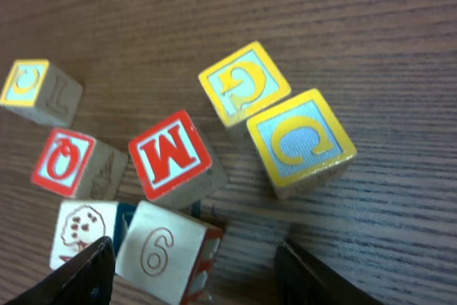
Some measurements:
Prompt: How far are the gripper fingertips from the cube at (305, 146)?
Response: Approx. 2.2 inches.

Prompt: Hey, is the hand aimed at the whitish block at (81, 165) to within about 1.1 inches?
Response: No.

Prompt: Forward distance along the approach axis, fingertips to the whitish block at (81, 165)?
Response: Approx. 1.6 inches.

